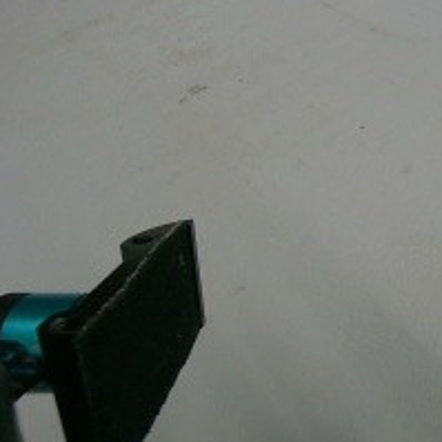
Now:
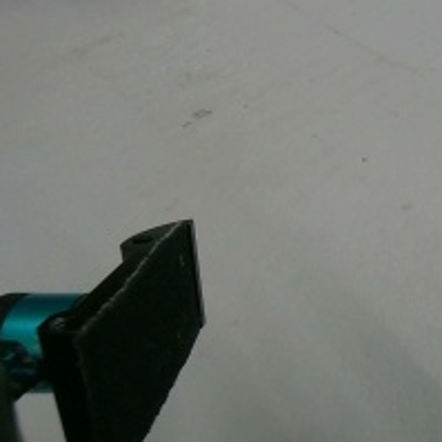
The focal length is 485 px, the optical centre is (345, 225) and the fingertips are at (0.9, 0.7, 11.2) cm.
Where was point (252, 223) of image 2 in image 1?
[252, 192]
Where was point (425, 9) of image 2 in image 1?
out of view
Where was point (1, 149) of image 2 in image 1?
out of view
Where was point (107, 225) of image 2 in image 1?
[107, 202]
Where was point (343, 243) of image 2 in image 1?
[344, 208]
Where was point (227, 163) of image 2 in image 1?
[225, 135]
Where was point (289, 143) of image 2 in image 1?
[286, 114]
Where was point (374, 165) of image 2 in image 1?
[372, 132]
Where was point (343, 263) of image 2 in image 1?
[345, 227]
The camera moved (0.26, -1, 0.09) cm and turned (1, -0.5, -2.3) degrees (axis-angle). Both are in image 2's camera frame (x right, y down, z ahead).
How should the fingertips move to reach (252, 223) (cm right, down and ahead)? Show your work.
Match in image 1: (252, 192)
Lens distortion: small
With the camera's turn undone = (252, 192) rotated by (-1, 0.5, 2.3) degrees = (258, 197)
Parallax in y = 197 - 223 = -26 px
Pixels from centre = 197 - 225 = -28 px
Depth = (focal length * move down - pixels from centre * move ahead) / parallax = (485 * (-1) - (-28) * 0.09) / (-26) = (-485 - (-2.52)) / (-26) = -482.48 / (-26) = 18.6 cm
Right of the camera = (x - centre x) * depth / focal length = (252 - 345) * 18.6 / 485 = -3.6 cm
Down from the camera = (y - centre y) * depth / focal length = (223 - 225) * 18.6 / 485 = -0.1 cm
Offset = (right, down, depth) - fingertips = (-3.6, -0.1, 18.6) - (0.9, 0.7, 11.2) = (-4.5, -0.8, 7.4) cm
Between the fingers? no
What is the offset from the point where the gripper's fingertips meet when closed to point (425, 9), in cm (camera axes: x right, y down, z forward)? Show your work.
Match in image 1: out of view, so can't triangulate
Estimated depth ~ 29.7 cm
Right of the camera = (x - centre x) * depth / focal length = (425 - 345) * 29.7 / 485 = 4.9 cm
Down from the camera = (y - centre y) * depth / focal length = (9 - 225) * 29.7 / 485 = -13.2 cm
Offset = (right, down, depth) - fingertips = (4.9, -13.2, 29.7) - (0.9, 0.7, 11.2) = (4.0, -13.9, 18.5) cm
Between the fingers? no
